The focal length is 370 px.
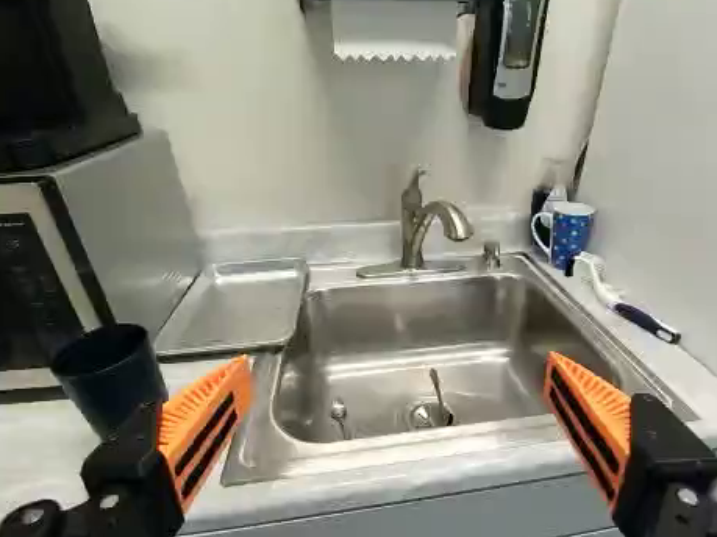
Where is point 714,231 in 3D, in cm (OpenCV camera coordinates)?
(54.0, -5.6, 50.9)

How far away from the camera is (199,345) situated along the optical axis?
0.668 m

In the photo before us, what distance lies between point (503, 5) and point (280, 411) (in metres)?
0.791

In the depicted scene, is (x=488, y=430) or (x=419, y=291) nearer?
(x=488, y=430)

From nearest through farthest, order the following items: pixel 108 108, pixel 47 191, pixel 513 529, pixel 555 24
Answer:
pixel 47 191, pixel 513 529, pixel 108 108, pixel 555 24

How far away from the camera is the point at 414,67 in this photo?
0.789m

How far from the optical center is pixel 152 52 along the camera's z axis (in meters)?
0.753

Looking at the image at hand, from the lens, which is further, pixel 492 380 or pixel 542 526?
pixel 492 380

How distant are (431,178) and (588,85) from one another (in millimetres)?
402

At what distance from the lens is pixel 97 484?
10.7 cm

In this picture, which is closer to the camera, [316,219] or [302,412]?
[302,412]

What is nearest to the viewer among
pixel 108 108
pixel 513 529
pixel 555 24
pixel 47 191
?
pixel 47 191

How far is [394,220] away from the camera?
93.3cm

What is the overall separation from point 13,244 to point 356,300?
0.562 meters

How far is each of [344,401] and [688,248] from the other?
698mm

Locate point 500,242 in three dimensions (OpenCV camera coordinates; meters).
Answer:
(0.376, -0.068, 0.952)

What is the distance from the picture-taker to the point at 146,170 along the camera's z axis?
0.675 m

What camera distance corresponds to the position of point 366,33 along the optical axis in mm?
589

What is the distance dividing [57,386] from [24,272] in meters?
0.194

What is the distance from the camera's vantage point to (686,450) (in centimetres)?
10.1

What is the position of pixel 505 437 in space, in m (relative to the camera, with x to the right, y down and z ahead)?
(0.192, 0.221, 0.462)

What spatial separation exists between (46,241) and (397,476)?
496 mm

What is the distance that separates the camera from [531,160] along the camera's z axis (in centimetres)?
88.6
